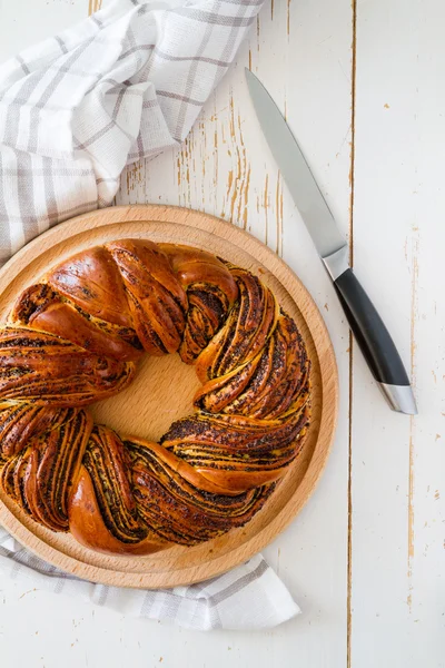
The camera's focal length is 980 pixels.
1. Range to the spot at column 33, row 246?
(A) 414 mm
(B) 777 mm
B
2. Where along the depth axis is the knife handle at column 375, row 343, counting from the camera?
(A) 1114 mm
(B) 784 mm
B
3. Say the depth of the spot at column 204, row 410.
(A) 730 mm
(B) 1138 mm
(C) 469 mm
A
